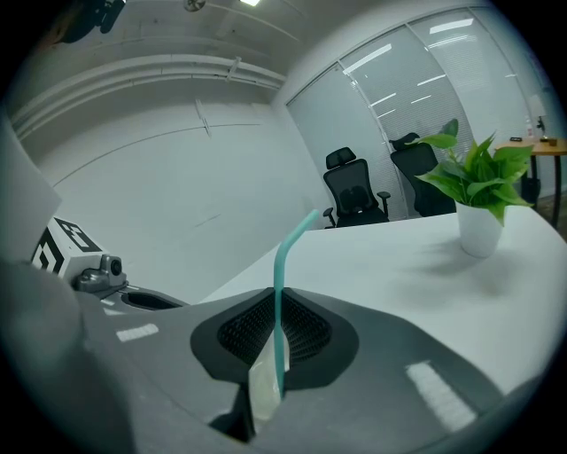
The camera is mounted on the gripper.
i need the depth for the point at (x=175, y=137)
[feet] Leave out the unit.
3.6
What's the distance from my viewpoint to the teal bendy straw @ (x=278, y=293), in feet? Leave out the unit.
0.3
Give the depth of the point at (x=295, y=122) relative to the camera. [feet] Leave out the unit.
6.2
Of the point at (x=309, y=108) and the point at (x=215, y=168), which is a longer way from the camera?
point at (x=309, y=108)
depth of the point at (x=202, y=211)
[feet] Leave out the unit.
4.1
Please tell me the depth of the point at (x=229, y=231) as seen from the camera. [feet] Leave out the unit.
4.6
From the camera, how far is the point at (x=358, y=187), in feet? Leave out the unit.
4.3
